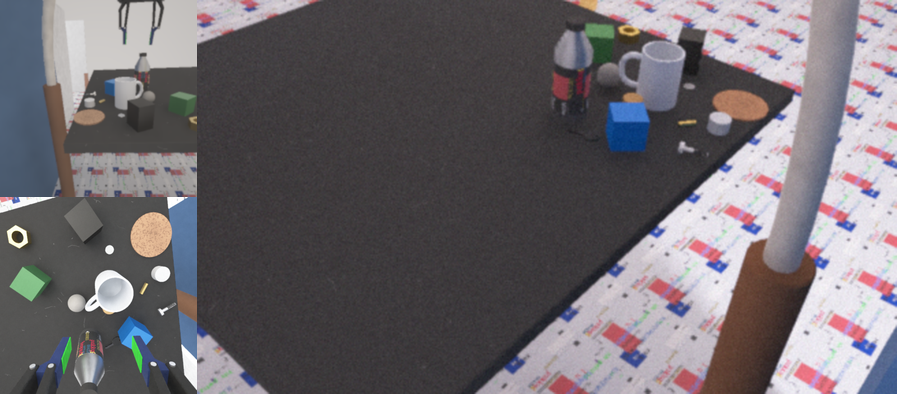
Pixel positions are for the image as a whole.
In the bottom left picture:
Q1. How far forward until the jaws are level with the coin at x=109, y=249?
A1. ~19.6cm

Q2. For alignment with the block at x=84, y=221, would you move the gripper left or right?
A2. Left

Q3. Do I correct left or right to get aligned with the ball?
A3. Left

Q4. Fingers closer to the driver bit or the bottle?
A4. The bottle

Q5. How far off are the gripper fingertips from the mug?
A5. ~20.0cm

